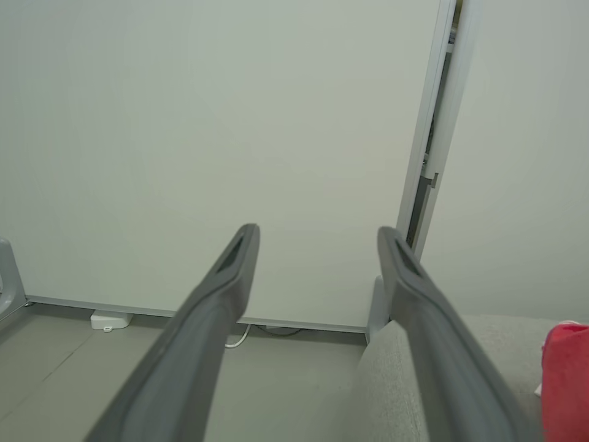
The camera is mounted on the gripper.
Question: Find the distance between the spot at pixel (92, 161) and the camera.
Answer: 68.4 centimeters from the camera.

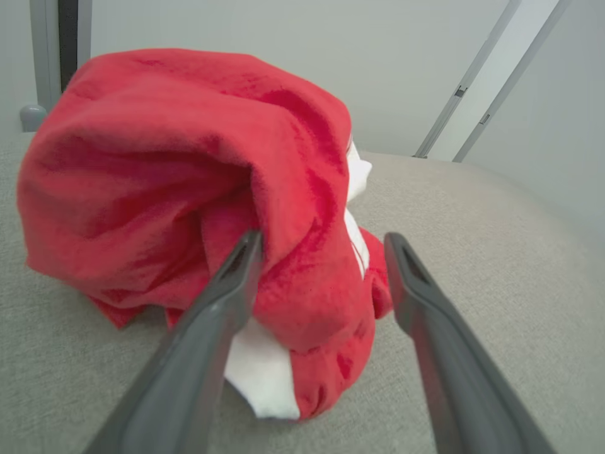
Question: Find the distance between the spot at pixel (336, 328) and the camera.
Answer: 11.8 centimeters from the camera.

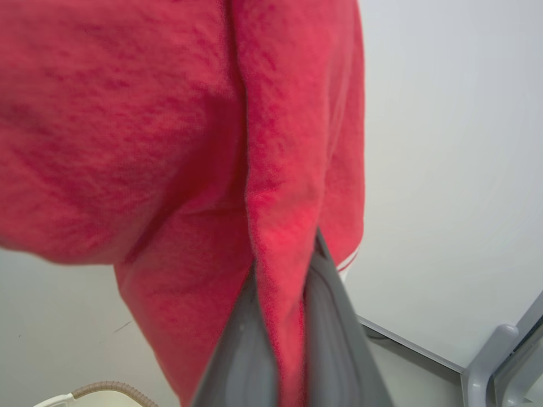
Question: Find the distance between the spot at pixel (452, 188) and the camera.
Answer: 50.6 centimeters from the camera.

